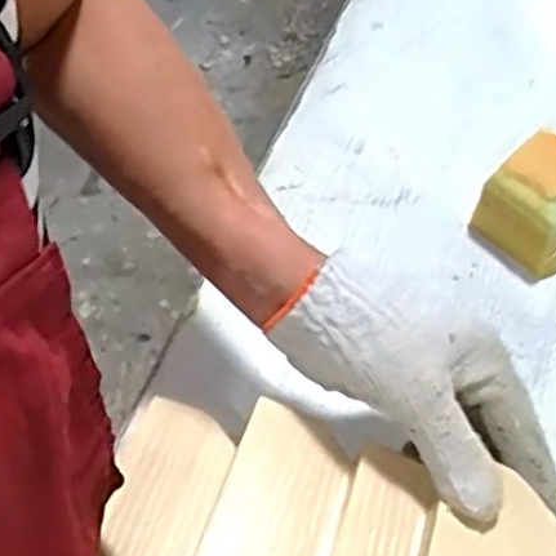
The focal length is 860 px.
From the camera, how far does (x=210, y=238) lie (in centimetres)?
38.2

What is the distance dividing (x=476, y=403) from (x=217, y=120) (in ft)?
0.570

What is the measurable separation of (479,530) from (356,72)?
0.389 m

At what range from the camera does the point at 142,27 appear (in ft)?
1.292

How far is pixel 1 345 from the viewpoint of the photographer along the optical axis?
21.7 centimetres

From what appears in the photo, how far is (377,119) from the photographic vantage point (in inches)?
24.16

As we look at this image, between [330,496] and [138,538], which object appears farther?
[138,538]

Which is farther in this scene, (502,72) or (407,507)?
(502,72)

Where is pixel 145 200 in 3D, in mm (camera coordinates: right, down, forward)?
(-61, -36, 396)

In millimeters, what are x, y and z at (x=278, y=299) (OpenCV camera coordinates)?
(0, 9, 375)

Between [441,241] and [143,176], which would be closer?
[143,176]

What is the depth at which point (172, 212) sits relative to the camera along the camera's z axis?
0.386m

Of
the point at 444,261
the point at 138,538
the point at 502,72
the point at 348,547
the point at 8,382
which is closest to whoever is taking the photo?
the point at 8,382

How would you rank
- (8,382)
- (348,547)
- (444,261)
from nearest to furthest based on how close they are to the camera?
(8,382) < (348,547) < (444,261)

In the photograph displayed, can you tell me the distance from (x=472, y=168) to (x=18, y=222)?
0.417m

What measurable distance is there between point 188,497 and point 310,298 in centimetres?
13.5

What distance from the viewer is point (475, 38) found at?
705 millimetres

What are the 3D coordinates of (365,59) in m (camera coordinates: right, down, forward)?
(0.068, -0.170, 0.660)

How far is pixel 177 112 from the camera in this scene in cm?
39.0

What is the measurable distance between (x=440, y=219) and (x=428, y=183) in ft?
0.099

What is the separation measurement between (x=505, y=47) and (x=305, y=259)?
0.404 metres

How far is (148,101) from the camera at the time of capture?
1.271 feet

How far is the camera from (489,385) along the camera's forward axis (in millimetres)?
369
